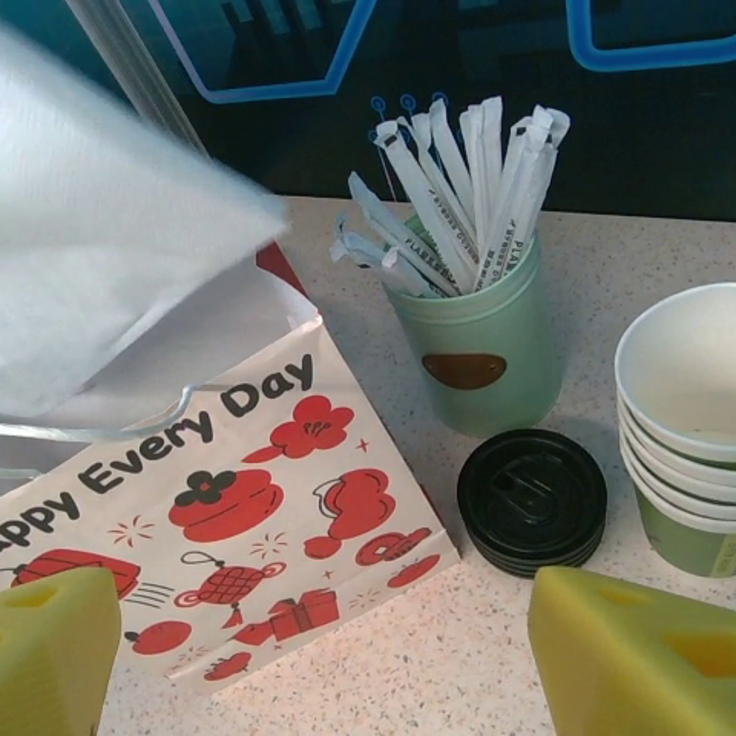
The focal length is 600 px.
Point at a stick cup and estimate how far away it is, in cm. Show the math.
Pixel: (473, 345)
Edges: (421, 366), (553, 325)
Apparent span = √((553 - 421)² + (366 - 325)²) = 138 px
True span ≈ 9.8 cm
Depth = focal length × true span / apparent span = 600 × 9.8 / 138 = 42.6 cm
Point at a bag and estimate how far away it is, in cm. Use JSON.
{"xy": [220, 522], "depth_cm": 30.6}
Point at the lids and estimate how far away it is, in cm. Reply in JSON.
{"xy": [534, 497], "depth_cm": 39.2}
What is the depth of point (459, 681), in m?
0.377
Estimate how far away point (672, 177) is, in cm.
51.4
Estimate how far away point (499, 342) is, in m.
0.395
